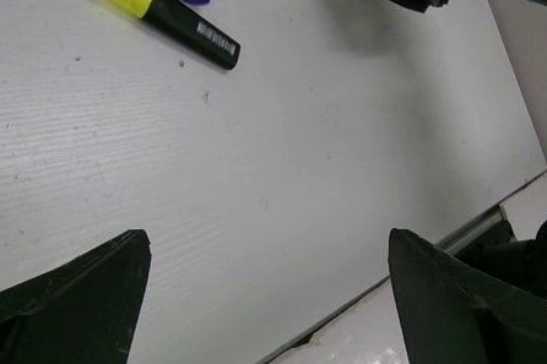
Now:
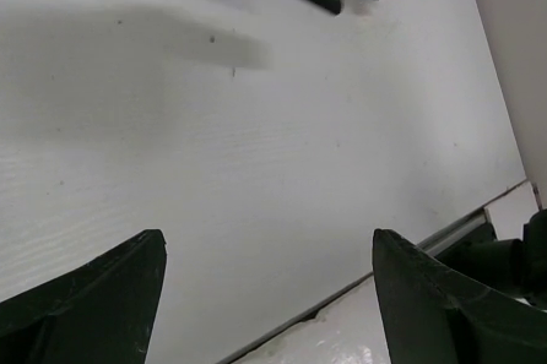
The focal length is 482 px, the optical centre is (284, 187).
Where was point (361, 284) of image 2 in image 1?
[359, 302]
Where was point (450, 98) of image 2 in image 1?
[456, 93]
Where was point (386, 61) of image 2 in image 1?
[381, 63]
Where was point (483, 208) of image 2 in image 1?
[499, 205]
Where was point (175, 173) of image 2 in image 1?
[145, 208]
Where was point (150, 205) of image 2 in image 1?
hidden
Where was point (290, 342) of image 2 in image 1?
out of view
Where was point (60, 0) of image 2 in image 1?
[11, 45]
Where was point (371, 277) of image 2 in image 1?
[370, 293]
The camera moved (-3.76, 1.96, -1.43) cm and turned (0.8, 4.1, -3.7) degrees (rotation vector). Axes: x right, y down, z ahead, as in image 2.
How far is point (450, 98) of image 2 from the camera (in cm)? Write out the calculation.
In image 1: (456, 93)
Lens distortion: small
Corrected for the turn = (456, 93) rotated by (-0.8, -4.1, 3.7) degrees = (423, 112)
Disparity in x = 423 − 450 = -27 px
Pixels from centre = 423 − 284 = 139 px
Depth = (focal length × move right − pixels from centre × move ahead) ÷ disparity = (482 × (-3.76) − 139 × (-1.43)) ÷ (-27) = (-1812.32 − (-198.77)) ÷ (-27) = -1613.55 ÷ (-27) = 59.8 cm
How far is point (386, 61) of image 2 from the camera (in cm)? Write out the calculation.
In image 1: (381, 63)
Lens distortion: small
Corrected for the turn = (381, 63) rotated by (-0.8, -4.1, 3.7) degrees = (353, 77)
Disparity in x = 353 − 386 = -33 px
Pixels from centre = 353 − 284 = 69 px
Depth = (focal length × move right − pixels from centre × move ahead) ÷ disparity = (482 × (-3.76) − 69 × (-1.43)) ÷ (-33) = (-1812.32 − (-98.67)) ÷ (-33) = -1713.65 ÷ (-33) = 51.9 cm
